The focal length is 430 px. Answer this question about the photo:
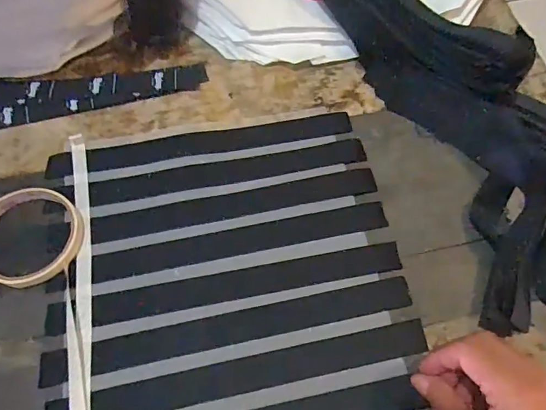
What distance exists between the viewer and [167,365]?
0.336 meters

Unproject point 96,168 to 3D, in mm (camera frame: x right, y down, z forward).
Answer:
(-166, -34, 413)

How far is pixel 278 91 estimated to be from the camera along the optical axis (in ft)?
1.478

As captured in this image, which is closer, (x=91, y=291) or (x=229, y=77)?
(x=91, y=291)

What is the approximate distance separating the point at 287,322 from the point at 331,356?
0.044m

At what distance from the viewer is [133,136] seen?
427mm

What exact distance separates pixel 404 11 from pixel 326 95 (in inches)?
4.66

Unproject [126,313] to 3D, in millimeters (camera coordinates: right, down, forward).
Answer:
(-117, 87, 350)

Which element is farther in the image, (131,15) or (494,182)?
(131,15)

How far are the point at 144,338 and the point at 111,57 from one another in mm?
298

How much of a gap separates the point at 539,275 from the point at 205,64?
37.7 centimetres

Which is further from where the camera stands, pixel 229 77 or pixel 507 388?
pixel 229 77

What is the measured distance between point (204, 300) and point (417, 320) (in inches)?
6.85

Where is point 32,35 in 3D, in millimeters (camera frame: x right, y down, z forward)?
(-238, -167, 436)

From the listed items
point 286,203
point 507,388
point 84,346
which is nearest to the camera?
point 507,388

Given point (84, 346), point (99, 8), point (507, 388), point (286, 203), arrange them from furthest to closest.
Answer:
point (99, 8)
point (286, 203)
point (84, 346)
point (507, 388)

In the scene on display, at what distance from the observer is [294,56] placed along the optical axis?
45.8 centimetres

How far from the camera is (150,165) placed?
16.17 inches

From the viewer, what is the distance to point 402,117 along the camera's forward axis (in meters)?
0.435

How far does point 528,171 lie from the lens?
15.31 inches

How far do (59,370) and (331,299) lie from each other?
0.708ft

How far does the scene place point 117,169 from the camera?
41.4 cm

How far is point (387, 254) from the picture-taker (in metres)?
0.371
